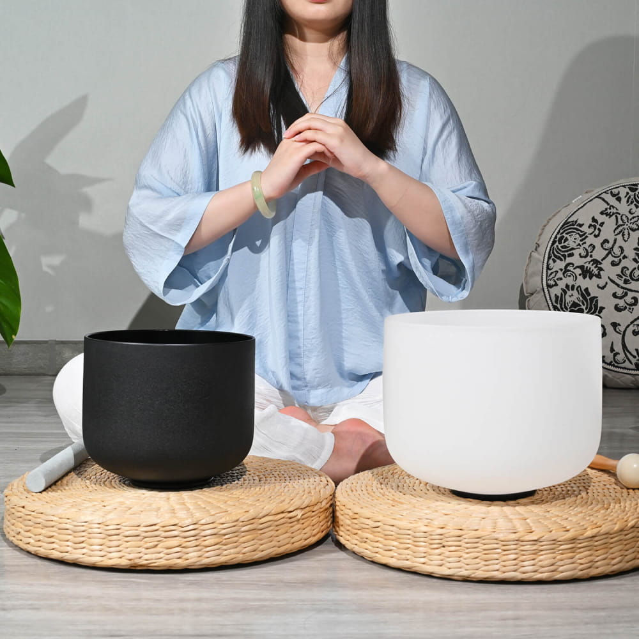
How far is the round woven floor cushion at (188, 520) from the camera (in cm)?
165.0
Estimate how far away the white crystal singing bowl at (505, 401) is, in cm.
160.5
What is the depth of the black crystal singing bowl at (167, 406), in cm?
166.3
